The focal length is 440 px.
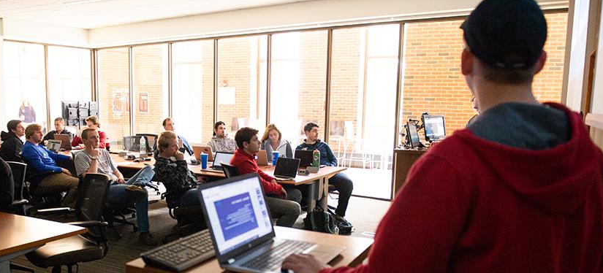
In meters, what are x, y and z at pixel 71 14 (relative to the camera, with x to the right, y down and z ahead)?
(-4.42, -2.34, 8.49)

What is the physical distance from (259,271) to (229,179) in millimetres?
366

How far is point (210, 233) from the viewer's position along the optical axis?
1.43 meters

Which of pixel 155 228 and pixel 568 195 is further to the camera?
pixel 155 228

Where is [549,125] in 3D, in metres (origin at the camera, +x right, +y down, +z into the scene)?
(0.46, -0.02, 0.83)

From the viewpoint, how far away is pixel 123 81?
402 inches

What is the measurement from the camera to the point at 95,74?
10572mm

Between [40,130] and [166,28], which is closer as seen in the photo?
[40,130]

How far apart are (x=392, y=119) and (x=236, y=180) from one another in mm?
5749

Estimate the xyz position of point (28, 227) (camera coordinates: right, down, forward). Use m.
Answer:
(-1.64, 0.55, 2.64)

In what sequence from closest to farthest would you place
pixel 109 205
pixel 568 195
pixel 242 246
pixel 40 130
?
pixel 568 195 → pixel 242 246 → pixel 109 205 → pixel 40 130

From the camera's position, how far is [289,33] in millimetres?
7797

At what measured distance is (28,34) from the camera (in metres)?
9.11

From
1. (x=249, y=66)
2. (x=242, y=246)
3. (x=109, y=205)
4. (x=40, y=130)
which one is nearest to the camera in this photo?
(x=242, y=246)

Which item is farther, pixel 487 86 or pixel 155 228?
pixel 155 228

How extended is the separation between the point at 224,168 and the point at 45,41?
24.8 feet

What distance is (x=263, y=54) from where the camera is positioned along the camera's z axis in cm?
825

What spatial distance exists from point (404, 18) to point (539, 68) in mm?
6112

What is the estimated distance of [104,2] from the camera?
290 inches

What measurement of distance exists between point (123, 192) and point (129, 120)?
238 inches

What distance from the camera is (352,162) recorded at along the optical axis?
821 cm

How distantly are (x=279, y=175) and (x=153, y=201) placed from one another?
2.77 m

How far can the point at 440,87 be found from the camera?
6870 millimetres
